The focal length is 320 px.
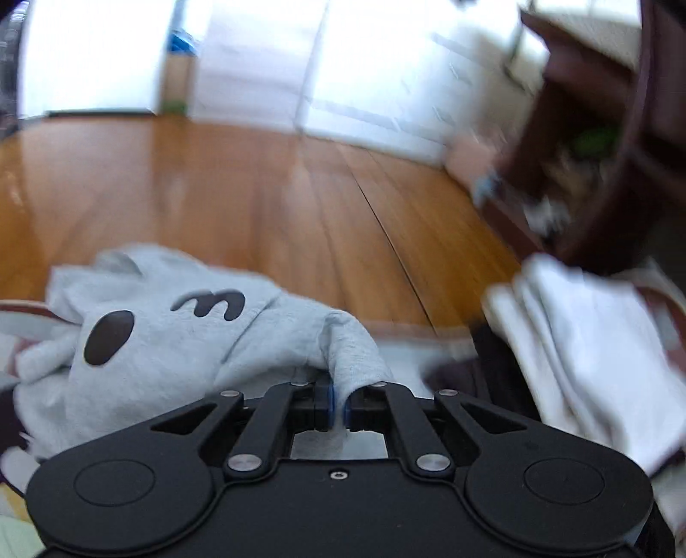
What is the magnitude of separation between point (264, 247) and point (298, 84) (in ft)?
3.05

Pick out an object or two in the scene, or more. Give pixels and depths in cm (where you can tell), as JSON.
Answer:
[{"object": "floor", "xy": [257, 192], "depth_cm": 67.8}, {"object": "grey hoodie", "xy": [180, 343]}]

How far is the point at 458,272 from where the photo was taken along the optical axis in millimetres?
652

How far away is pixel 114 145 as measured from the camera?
732 mm

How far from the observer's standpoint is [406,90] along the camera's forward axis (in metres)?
1.17

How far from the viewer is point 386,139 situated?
1.32m

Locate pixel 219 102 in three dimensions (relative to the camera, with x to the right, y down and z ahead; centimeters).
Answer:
(-48.3, -77.4, 104.8)

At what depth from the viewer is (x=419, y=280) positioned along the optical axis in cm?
58.6

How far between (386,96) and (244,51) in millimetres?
620

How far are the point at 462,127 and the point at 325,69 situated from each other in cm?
68.5

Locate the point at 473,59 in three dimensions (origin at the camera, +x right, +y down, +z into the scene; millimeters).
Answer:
(604, -1087, 1080)

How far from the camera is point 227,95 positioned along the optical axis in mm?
1036

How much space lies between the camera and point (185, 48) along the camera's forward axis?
0.89m

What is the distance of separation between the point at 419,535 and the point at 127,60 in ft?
5.20

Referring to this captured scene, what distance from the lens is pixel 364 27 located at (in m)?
0.94

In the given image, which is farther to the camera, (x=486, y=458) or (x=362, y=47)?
(x=362, y=47)

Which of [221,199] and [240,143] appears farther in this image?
[240,143]
